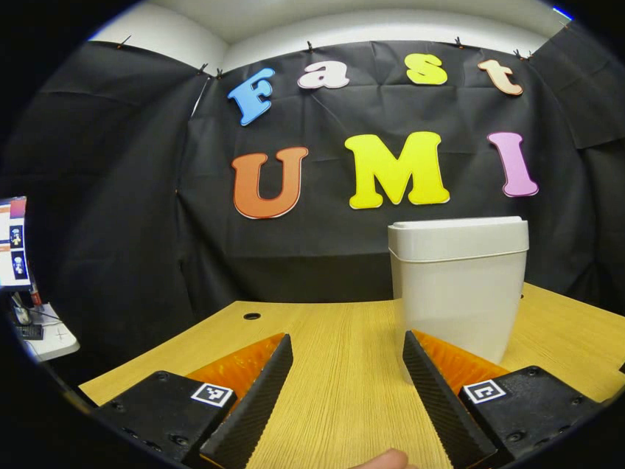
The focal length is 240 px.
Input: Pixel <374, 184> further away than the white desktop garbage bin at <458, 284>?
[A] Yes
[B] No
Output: A
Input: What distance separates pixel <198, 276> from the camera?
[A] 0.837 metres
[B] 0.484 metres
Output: A
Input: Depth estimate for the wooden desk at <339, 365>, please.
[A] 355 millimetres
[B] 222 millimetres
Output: A
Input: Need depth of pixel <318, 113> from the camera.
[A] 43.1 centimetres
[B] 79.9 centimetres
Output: B
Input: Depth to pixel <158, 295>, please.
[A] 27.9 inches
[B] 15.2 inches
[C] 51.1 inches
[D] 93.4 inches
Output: A
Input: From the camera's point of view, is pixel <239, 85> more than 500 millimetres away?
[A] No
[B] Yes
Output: B
